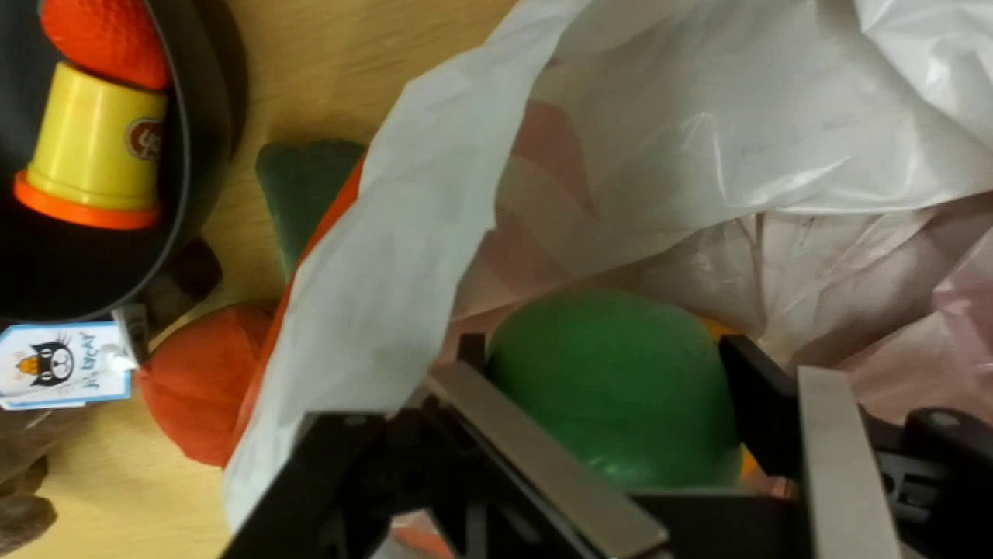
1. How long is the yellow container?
2.2 inches end to end.
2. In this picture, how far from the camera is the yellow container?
The camera is 8.7 inches from the yellow container.
